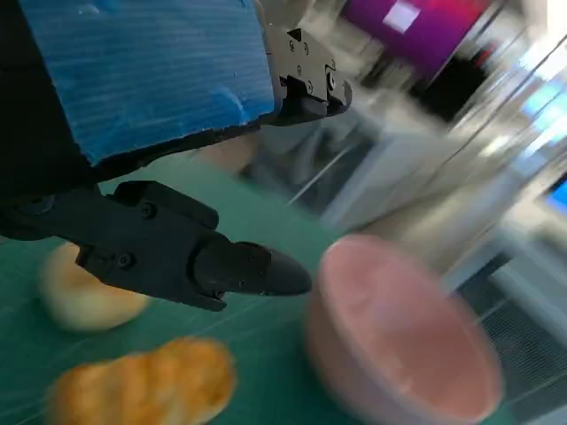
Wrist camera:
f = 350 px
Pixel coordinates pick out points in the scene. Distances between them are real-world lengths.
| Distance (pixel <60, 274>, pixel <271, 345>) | 7.8 in |
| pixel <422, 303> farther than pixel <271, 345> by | 2.6 in |
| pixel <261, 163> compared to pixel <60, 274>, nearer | Pixel <60, 274> |
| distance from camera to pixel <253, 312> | 14.4 in |
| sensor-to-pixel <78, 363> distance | 9.6 in |
